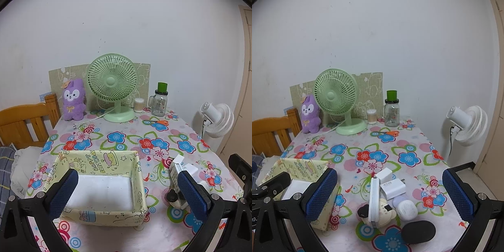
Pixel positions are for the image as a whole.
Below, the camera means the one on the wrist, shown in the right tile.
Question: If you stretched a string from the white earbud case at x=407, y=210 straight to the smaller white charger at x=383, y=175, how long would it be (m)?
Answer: I get 0.117 metres.

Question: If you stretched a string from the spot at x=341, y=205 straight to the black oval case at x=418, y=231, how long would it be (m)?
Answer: I get 0.203 metres.

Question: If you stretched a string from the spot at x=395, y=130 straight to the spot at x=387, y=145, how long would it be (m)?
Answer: I get 0.140 metres.

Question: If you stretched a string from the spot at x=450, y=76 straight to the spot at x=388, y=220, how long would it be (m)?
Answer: I get 0.869 metres.

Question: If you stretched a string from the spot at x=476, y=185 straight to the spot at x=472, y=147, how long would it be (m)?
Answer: I get 0.434 metres.

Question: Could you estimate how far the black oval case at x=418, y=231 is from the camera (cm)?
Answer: The black oval case at x=418, y=231 sits about 17.8 centimetres away.

